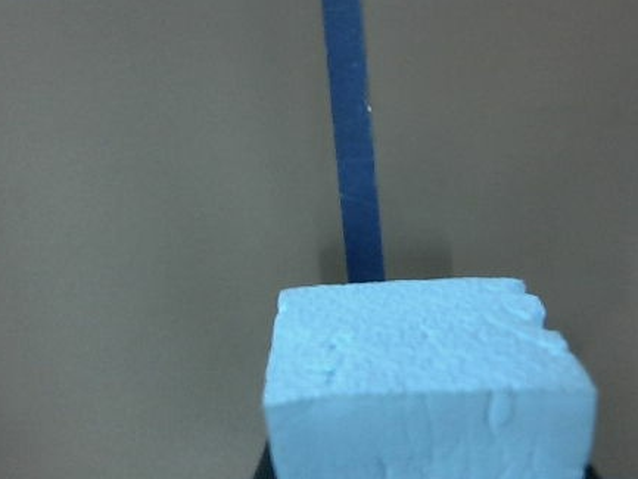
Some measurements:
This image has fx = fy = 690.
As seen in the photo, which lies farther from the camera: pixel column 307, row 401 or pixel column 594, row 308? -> pixel column 594, row 308
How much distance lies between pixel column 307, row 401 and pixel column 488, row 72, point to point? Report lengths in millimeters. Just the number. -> 97
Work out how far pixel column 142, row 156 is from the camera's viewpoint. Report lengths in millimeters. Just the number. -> 183
